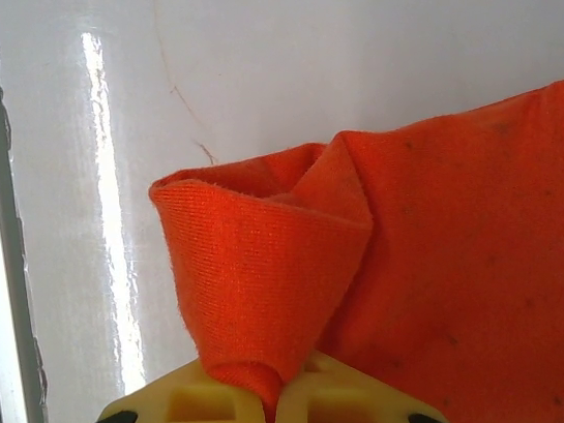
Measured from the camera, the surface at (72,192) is 0.13m away.
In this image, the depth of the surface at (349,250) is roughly 0.08m.
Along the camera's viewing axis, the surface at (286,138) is 0.13m out.
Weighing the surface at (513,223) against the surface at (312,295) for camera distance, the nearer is the surface at (312,295).
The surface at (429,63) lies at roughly 0.13m from the camera.
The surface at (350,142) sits 0.12m from the camera.
